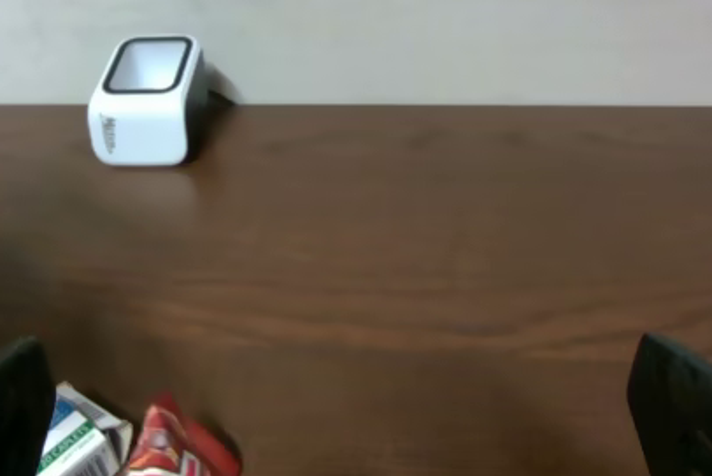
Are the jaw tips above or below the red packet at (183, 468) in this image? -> Above.
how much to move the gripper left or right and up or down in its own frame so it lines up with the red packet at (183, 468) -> Left by 6.3 cm, down by 13.2 cm.
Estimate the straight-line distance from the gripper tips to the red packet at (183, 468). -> Around 17.2 cm.
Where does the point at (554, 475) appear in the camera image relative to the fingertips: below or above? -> Below.
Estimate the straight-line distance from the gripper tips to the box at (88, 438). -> Around 20.1 cm.
